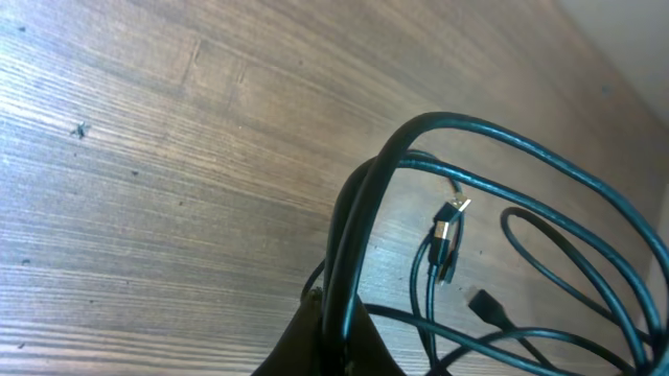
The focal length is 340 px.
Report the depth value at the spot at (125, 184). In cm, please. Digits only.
23.6

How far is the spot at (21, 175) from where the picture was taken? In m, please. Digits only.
0.208

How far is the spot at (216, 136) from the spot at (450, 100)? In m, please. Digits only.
0.263

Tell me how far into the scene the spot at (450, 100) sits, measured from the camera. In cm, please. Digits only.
38.8

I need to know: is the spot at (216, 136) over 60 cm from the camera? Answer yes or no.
no

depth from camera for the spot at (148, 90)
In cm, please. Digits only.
23.9

